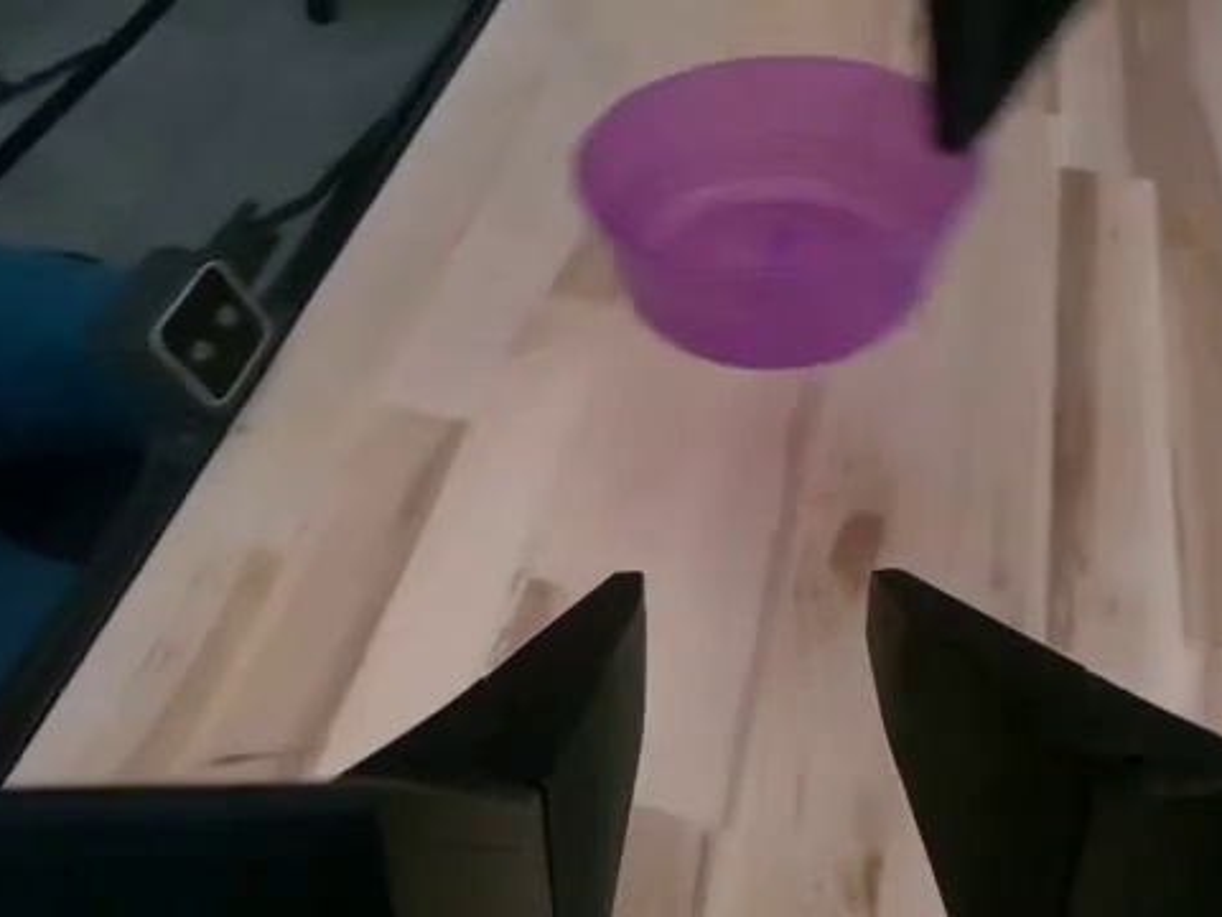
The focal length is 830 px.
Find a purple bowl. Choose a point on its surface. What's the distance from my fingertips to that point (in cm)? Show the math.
Where the fingertips would meet: at (770, 603), depth ≈ 10.9 cm
Purple bowl: at (772, 189), depth ≈ 29.2 cm
Ahead = object depth - fingertip depth = 29.2 - 10.9 = 18.3 cm
Right of the fingertips ≈ 1.9 cm
Down from the fingertips ≈ -11.5 cm
Total distance = sqrt(ahead^2 + right^2 + down^2) = sqrt(18.3^2 + 1.9^2 + (-11.5)^2) = 21.7 cm
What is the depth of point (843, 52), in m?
0.456
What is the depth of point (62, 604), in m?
0.297
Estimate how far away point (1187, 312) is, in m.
0.352
